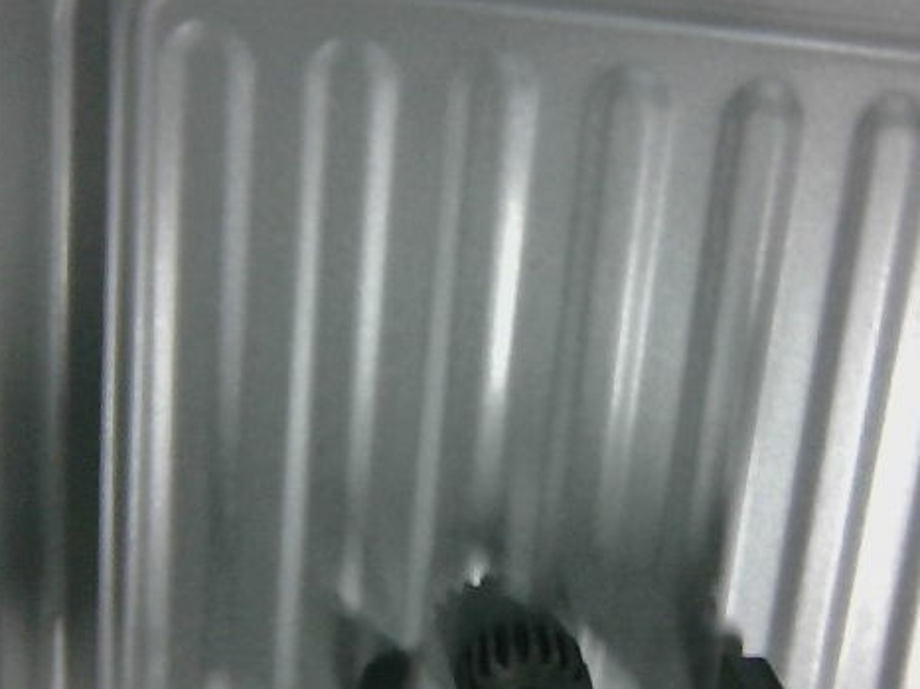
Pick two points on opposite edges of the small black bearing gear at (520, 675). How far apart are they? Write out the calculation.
Physical size ~ 2.1 cm
Edges: (456, 683), (588, 668)
Size in the image = sqrt((588 - 456)**2 + (683 - 668)**2) = 133 px
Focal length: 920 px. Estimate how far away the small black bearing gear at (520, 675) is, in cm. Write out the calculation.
Distance from the camera = focal length * physical size / size in the image = 920 * 2.1 / 133 = 14.5 cm
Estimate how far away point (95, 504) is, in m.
0.143
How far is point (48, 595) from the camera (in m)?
0.145
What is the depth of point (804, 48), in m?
0.135
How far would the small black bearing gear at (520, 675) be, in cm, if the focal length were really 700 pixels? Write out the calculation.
Distance from the camera = focal length * physical size / size in the image = 700 * 2.1 / 133 = 11.1 cm
